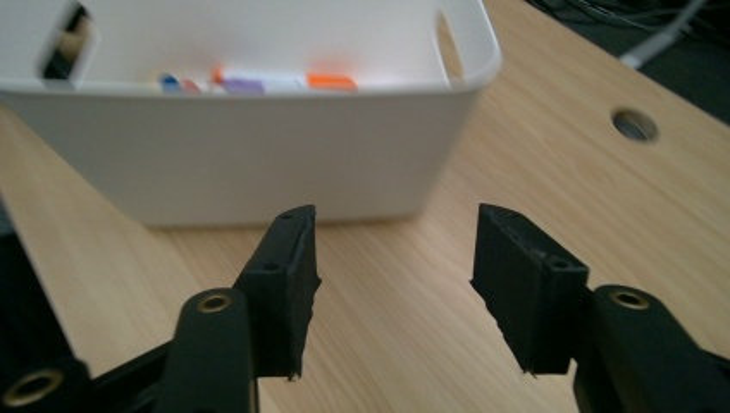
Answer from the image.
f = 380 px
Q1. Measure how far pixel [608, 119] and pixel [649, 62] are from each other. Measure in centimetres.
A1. ~159.2 centimetres.

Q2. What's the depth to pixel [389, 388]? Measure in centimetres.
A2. ~24.6 centimetres.

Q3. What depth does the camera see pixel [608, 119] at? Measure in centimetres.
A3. ~39.3 centimetres.

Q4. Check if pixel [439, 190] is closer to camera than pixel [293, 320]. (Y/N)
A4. N.

